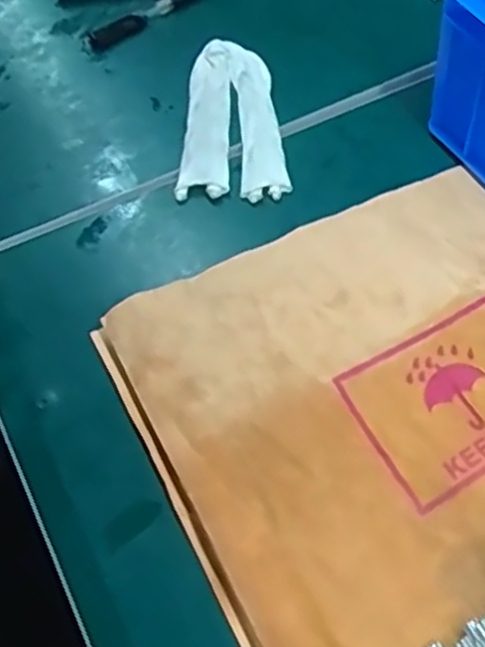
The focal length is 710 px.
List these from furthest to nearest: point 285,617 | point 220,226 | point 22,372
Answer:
1. point 220,226
2. point 22,372
3. point 285,617

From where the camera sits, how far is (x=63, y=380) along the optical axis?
44.4cm

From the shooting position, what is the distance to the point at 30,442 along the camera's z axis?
1.388ft

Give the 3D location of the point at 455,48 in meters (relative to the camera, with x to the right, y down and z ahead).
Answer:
(0.146, -0.190, 0.457)

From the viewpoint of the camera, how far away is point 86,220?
508 mm

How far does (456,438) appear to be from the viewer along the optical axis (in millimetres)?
396

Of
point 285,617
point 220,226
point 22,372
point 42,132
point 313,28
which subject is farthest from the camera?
point 313,28

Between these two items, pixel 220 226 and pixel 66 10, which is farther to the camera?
pixel 66 10

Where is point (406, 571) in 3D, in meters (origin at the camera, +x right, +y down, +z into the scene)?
(0.084, 0.126, 0.362)

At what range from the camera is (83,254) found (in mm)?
494

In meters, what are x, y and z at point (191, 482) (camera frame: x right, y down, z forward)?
(-0.025, 0.082, 0.383)

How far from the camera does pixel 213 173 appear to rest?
0.52m

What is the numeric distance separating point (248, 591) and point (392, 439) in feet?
0.37

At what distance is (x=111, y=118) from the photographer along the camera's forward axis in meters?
0.57

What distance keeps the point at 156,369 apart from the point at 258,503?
0.322ft

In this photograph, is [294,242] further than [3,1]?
No

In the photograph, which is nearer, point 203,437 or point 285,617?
point 285,617

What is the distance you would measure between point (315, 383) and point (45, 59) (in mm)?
396

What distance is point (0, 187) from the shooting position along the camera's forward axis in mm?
531

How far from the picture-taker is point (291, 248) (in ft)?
1.53

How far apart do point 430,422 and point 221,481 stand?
0.12m

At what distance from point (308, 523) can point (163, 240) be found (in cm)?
22.0

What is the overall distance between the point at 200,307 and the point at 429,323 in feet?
0.47
